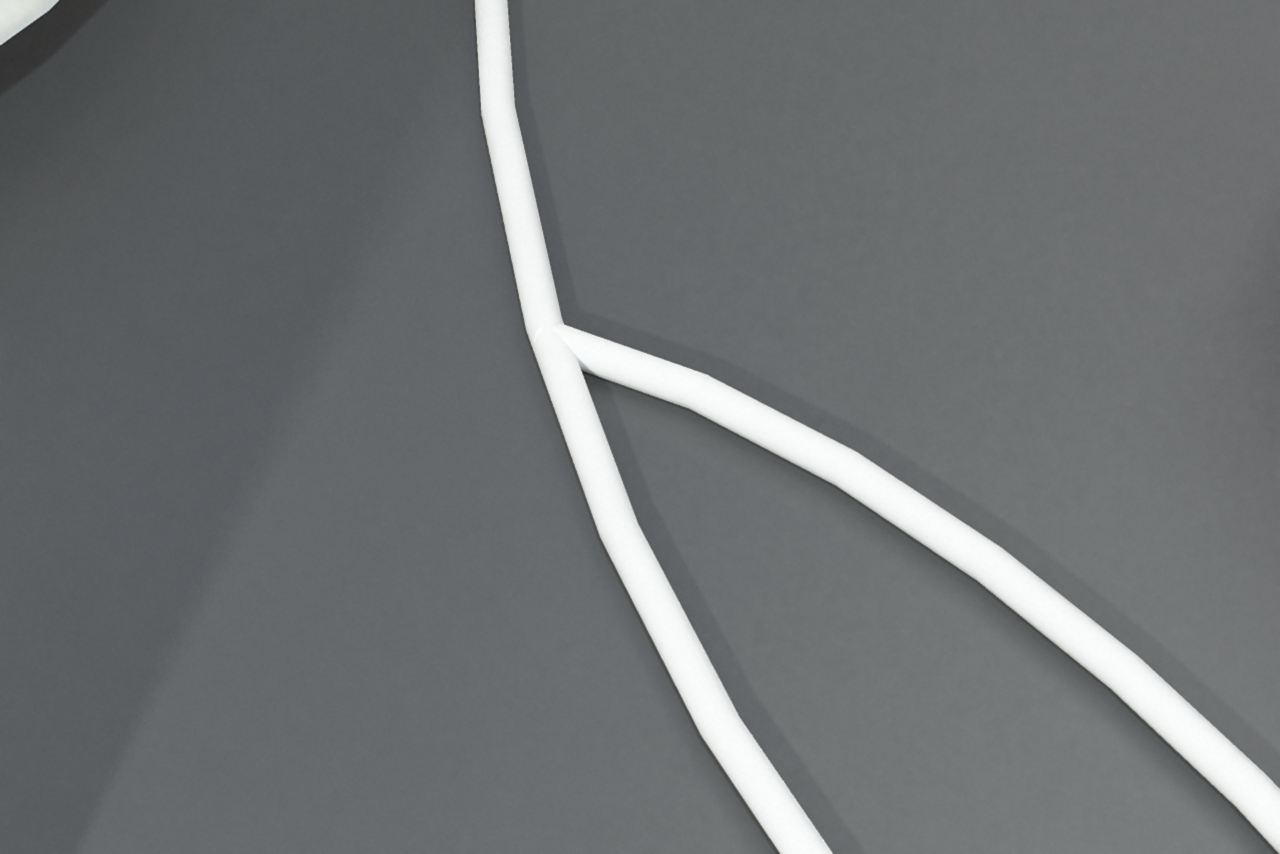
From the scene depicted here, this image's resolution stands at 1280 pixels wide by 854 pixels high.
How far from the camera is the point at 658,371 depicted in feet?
1.519

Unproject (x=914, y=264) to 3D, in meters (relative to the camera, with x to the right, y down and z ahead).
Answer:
(0.040, -0.023, 0.486)

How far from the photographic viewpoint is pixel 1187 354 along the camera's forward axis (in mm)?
469

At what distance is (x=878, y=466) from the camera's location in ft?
1.470

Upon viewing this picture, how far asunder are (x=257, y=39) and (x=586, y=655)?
14.9 cm

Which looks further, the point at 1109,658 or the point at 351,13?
the point at 351,13

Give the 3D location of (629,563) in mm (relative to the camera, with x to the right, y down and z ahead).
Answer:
(-1, 18, 435)

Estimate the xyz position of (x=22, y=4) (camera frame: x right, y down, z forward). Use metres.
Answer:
(-0.093, -0.064, 0.507)

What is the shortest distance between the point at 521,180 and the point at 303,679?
0.326 ft

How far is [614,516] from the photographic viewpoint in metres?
0.441

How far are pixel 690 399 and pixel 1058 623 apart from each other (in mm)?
65

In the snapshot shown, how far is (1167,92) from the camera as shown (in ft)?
1.688

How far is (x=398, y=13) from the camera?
0.539m

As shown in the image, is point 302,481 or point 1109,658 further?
point 302,481

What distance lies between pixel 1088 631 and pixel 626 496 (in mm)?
65

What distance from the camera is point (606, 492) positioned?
44.5 centimetres

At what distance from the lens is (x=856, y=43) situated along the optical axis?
1.730ft

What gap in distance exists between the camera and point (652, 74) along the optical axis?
523mm

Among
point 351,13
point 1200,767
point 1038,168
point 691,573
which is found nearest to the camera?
point 1200,767

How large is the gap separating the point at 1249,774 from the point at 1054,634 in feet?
0.111

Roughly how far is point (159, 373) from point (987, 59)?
5.50 inches

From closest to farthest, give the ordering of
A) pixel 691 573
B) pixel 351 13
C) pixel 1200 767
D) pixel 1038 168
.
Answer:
pixel 1200 767
pixel 691 573
pixel 1038 168
pixel 351 13
